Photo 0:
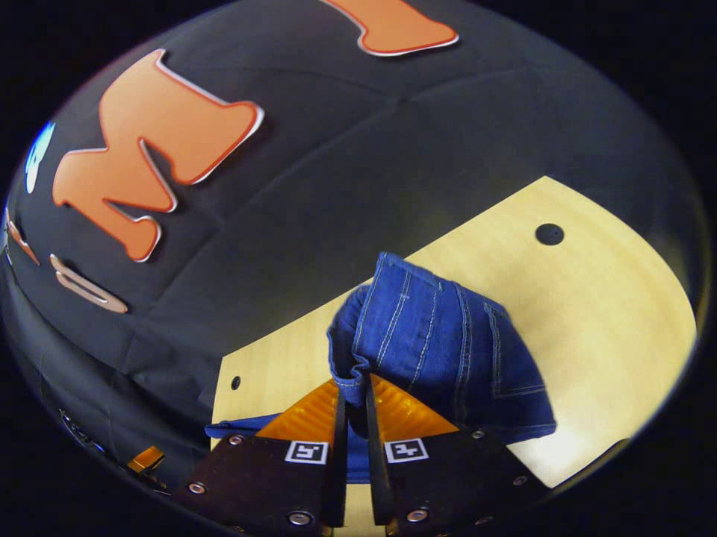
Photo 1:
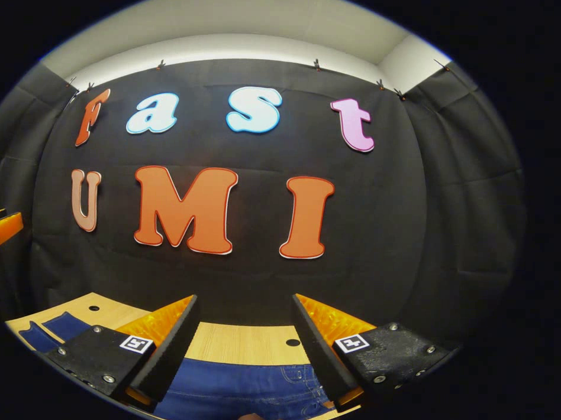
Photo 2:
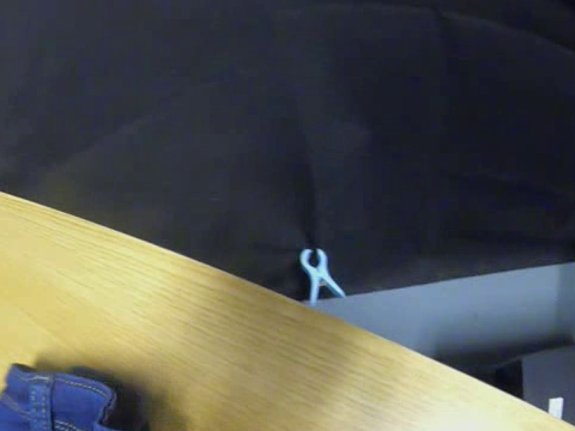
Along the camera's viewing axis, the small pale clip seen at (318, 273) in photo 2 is 774 mm out.
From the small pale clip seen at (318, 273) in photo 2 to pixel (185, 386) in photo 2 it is 629 mm.
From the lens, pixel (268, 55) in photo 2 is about 381 mm away.
